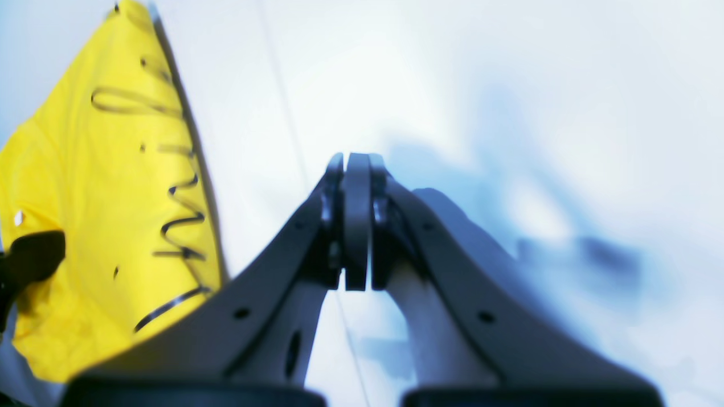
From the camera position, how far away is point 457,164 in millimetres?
163

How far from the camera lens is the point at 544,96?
145 millimetres

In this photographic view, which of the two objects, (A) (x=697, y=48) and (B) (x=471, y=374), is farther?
(A) (x=697, y=48)

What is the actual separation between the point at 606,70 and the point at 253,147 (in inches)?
7.80

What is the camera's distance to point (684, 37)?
12.4 cm

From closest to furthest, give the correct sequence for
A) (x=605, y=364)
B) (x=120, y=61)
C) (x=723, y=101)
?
1. (x=605, y=364)
2. (x=723, y=101)
3. (x=120, y=61)

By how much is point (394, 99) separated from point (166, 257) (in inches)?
7.15

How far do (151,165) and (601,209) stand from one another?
26.9 centimetres

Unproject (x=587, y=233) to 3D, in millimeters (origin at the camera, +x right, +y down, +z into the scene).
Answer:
(104, 14, 144)

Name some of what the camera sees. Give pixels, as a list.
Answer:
- shirt (93, 215)

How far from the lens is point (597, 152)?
0.456ft

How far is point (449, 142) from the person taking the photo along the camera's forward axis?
0.538 ft

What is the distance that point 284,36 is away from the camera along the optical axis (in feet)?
0.639

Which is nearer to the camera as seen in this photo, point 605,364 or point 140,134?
point 605,364

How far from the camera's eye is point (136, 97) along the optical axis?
0.718ft

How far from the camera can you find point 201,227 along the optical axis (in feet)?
0.718

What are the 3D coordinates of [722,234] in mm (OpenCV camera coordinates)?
(148, 13, 125)

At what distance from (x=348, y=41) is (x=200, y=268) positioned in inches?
6.92
